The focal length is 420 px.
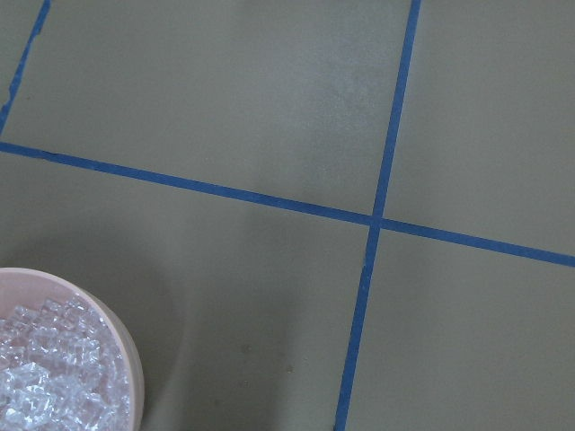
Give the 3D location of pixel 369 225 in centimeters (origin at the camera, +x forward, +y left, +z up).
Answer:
(40.3, -7.9, -1.1)

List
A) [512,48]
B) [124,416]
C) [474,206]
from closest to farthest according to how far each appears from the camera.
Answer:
1. [124,416]
2. [474,206]
3. [512,48]

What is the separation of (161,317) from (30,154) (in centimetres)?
21.9

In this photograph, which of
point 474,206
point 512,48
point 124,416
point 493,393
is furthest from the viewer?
point 512,48

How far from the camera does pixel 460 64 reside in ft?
1.434

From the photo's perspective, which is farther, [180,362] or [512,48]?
[512,48]

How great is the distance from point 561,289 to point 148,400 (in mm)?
393

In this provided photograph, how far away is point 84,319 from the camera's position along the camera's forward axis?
0.352 meters

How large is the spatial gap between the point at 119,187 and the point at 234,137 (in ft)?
0.413

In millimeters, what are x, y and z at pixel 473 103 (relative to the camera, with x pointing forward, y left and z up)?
(427, -191, 114)

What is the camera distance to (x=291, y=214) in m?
0.408

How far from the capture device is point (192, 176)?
0.418 meters

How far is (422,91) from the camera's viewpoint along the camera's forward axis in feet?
1.416

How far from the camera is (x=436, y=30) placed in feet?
1.464

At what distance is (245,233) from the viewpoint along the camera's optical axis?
1.328 ft

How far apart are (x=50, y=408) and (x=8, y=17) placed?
42.0cm

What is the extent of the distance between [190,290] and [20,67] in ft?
1.019

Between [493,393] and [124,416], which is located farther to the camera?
[493,393]

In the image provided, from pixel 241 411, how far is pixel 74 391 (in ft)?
0.460

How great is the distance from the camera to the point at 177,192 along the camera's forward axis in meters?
0.415

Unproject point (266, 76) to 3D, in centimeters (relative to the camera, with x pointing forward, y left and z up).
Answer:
(43.9, 2.3, 14.5)

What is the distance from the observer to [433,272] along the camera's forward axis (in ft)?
1.287

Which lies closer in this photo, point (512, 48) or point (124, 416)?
point (124, 416)
